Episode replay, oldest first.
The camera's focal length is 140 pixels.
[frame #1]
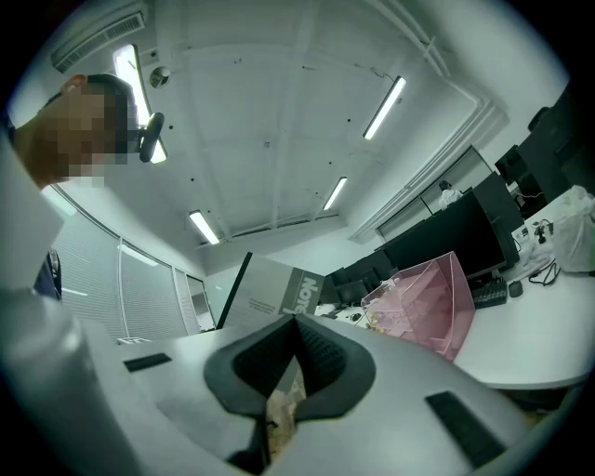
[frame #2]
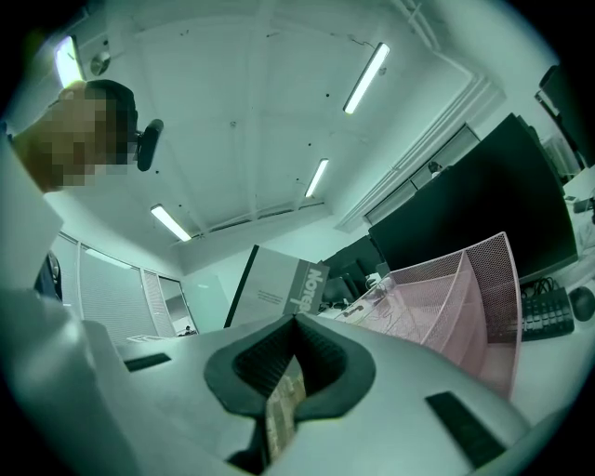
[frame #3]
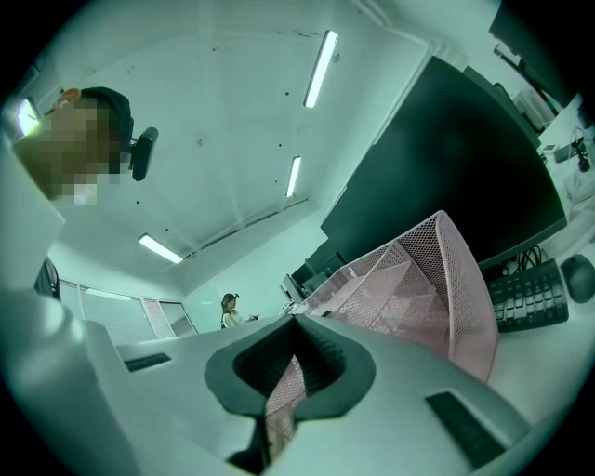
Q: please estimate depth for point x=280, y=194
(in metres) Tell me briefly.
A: About 4.02 metres from the camera.
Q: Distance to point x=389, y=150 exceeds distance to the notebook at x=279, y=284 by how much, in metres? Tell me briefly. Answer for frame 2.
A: Depth difference is 2.10 metres.
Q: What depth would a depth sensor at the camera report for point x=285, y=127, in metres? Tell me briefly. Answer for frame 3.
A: About 2.29 metres.
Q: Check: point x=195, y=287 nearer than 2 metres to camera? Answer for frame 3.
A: no
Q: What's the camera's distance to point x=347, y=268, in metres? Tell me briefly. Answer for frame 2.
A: Roughly 1.17 metres from the viewpoint.
